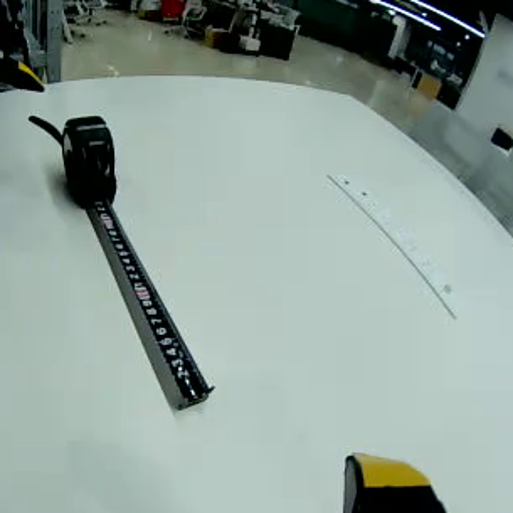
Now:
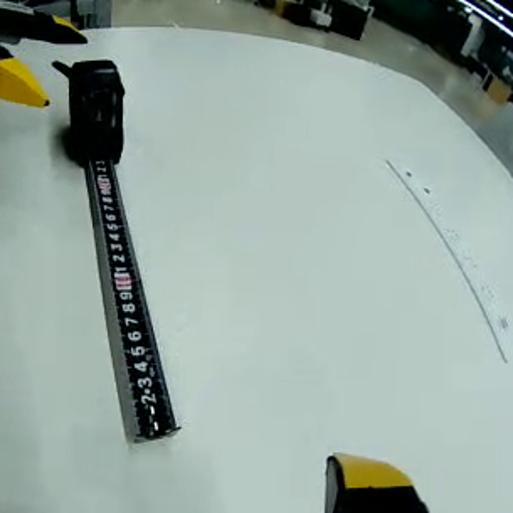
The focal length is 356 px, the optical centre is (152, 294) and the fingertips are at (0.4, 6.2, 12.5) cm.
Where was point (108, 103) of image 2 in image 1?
[104, 153]
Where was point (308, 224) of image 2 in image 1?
[272, 237]
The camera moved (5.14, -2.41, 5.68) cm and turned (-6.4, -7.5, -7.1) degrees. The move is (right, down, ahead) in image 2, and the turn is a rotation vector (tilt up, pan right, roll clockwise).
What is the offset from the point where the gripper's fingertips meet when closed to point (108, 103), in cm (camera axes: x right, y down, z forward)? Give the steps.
In image 1: (104, 153)
Lens distortion: large, but it has little effect on this depth
Without the rotation = (104, 153) rotated by (6.4, 7.5, 7.1) degrees = (171, 103)
Disparity in x = 171 − 108 = 63 px
Pixels from centre = 171 − 152 = 19 px
Depth = (focal length × move right − pixels from centre × move ahead) ÷ disparity = (356 × 5.14 − 19 × 5.68) ÷ 63 = (1829.84 − 107.92) ÷ 63 = 1721.92 ÷ 63 = 27.3 cm
Right of the camera ≈ -3.7 cm
Down from the camera ≈ -16.5 cm
Offset = (right, down, depth) − fingertips = (-3.7, -16.5, 27.3) − (0.4, 6.2, 12.5) = (-4.1, -22.7, 14.8) cm
Would the fingertips close on that exact spot? no
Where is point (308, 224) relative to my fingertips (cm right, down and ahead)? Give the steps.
In image 1: (272, 237)
Lens distortion: too large to triangulate
Depth by eye ≈ 29.4 cm
Right of the camera ≈ 14.1 cm
Down from the camera ≈ -6.3 cm
Offset = (right, down, depth) − fingertips = (14.1, -6.3, 29.4) − (0.4, 6.2, 12.5) = (13.7, -12.5, 16.9) cm
Would the fingertips close on that exact spot? no
